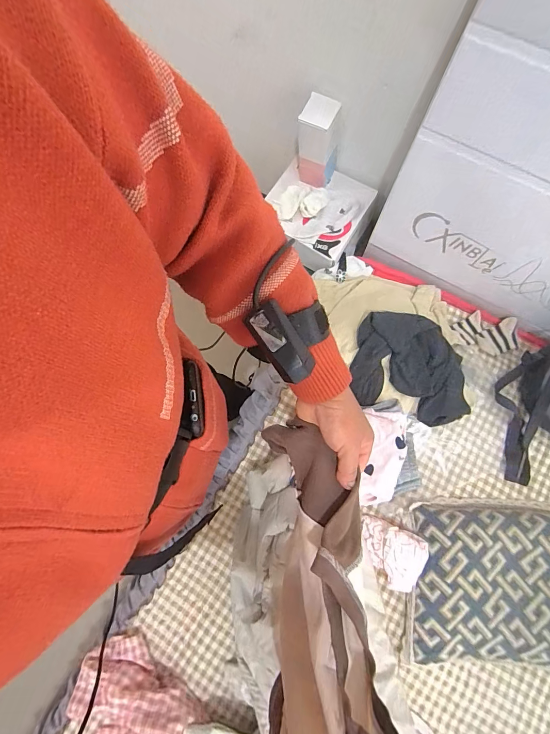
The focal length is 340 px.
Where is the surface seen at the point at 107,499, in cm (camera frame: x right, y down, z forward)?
(-10.0, 7.9, 20.1)

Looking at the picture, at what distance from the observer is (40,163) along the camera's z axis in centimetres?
12.7

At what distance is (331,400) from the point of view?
34.3 centimetres

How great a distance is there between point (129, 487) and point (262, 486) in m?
0.482

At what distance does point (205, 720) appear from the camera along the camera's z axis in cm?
61.7

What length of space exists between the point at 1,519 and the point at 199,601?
0.667 meters

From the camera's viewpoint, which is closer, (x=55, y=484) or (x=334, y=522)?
(x=55, y=484)

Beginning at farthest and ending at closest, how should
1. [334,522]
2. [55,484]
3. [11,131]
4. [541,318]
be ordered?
1. [541,318]
2. [334,522]
3. [55,484]
4. [11,131]

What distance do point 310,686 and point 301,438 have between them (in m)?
0.242

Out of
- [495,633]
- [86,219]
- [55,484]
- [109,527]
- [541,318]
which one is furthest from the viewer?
[541,318]

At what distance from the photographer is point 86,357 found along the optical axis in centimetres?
16.3

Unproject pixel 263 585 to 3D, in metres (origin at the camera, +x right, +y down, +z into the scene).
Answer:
(-0.020, 0.381, 0.591)

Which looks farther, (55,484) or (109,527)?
(109,527)

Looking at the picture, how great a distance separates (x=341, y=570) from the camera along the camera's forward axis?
33.2 cm

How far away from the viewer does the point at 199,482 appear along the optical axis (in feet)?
1.252

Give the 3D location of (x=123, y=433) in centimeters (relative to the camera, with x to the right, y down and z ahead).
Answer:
(-8.8, 3.9, 19.5)

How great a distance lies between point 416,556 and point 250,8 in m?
1.135

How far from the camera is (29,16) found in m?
0.128

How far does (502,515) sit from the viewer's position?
2.165ft

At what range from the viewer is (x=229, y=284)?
28.1cm

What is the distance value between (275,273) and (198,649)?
2.445ft

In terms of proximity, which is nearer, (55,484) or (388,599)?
(55,484)

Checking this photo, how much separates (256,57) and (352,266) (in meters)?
0.504
